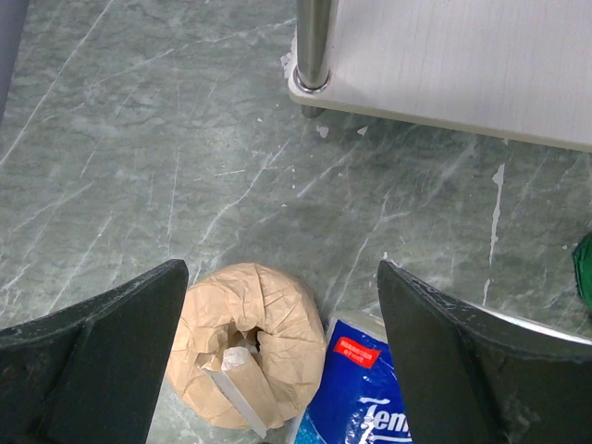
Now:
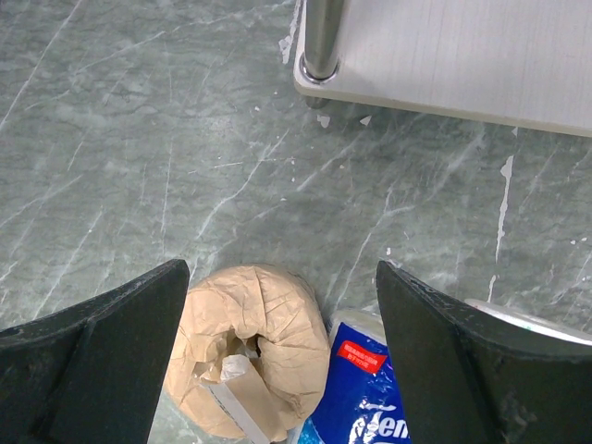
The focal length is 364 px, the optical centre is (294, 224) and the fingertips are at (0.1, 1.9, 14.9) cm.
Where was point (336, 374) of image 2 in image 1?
[332, 368]
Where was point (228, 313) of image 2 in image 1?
[230, 306]
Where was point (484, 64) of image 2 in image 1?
[468, 78]
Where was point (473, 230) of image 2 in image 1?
[467, 235]
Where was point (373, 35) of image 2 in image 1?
[362, 49]
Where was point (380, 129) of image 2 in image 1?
[377, 139]
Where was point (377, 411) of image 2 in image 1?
[372, 404]
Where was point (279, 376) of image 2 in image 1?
[277, 366]
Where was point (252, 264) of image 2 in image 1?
[252, 262]
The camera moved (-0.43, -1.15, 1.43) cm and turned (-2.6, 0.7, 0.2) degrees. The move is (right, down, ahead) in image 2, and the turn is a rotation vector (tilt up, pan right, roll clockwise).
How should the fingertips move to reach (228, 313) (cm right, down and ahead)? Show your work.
In image 1: (230, 306)
Lens distortion: small
Corrected for the turn = (230, 306) rotated by (2.6, -0.7, -0.2) degrees = (226, 289)
Shift in y = 289 − 313 = -24 px
Pixels from centre = 289 − 224 = 65 px
Depth = (focal length × move down − pixels from centre × move ahead) ÷ shift = (364 × (-1.15) − 65 × 1.43) ÷ (-24) = (-418.6 − 92.95) ÷ (-24) = -511.55 ÷ (-24) = 21.3 cm
Right of the camera = (x − centre x) × depth ÷ focal length = (228 − 294) × 21.3 ÷ 364 = -3.9 cm
Down from the camera = (y − centre y) × depth ÷ focal length = (313 − 224) × 21.3 ÷ 364 = 5.2 cm
From the fingertips = (right, down, depth) − fingertips = (-3.9, 5.2, 21.3) − (0.1, 1.9, 14.9) = (-4.0, 3.3, 6.4) cm
Between the fingers? no
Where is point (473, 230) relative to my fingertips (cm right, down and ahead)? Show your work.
In image 1: (467, 235)
Lens distortion: small
Corrected for the turn = (467, 235) rotated by (2.6, -0.7, -0.2) degrees = (462, 218)
Shift in y = 218 − 230 = -12 px
Pixels from centre = 218 − 224 = -6 px
Depth = (focal length × move down − pixels from centre × move ahead) ÷ shift = (364 × (-1.15) − (-6) × 1.43) ÷ (-12) = (-418.6 − (-8.58)) ÷ (-12) = -410.02 ÷ (-12) = 34.2 cm
Right of the camera = (x − centre x) × depth ÷ focal length = (473 − 294) × 34.2 ÷ 364 = 16.8 cm
Down from the camera = (y − centre y) × depth ÷ focal length = (230 − 224) × 34.2 ÷ 364 = 0.6 cm
From the fingertips = (right, down, depth) − fingertips = (16.8, 0.6, 34.2) − (0.1, 1.9, 14.9) = (16.7, -1.3, 19.3) cm
Between the fingers? no
